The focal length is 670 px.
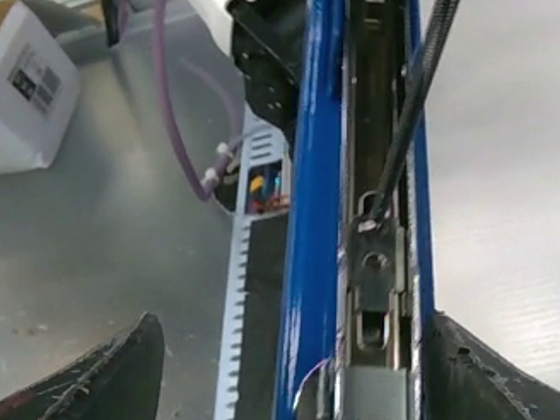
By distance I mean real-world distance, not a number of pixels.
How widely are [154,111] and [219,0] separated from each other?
25.1 cm

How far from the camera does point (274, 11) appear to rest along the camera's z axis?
0.410m

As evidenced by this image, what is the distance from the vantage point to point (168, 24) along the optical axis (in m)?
0.739

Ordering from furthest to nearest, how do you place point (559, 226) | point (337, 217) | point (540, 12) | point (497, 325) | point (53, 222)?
point (53, 222), point (540, 12), point (559, 226), point (497, 325), point (337, 217)

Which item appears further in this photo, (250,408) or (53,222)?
(53,222)

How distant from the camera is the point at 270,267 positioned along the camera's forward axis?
1.545 feet

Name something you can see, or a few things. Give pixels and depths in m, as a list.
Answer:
- stapler (318, 253): 0.148 m

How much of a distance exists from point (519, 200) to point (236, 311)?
0.204 metres

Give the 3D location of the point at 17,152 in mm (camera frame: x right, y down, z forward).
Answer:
(-240, -52, 626)

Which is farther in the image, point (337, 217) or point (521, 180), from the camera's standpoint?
point (521, 180)

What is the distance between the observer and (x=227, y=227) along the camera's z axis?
20.24 inches

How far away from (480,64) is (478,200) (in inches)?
5.46

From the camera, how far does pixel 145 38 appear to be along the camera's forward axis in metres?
0.734

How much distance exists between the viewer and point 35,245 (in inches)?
23.00

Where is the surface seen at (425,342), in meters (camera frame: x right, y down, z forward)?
(0.030, 0.027, 0.136)

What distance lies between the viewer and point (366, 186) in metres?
0.147

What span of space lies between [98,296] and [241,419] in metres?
0.173

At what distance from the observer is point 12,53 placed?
0.614 m
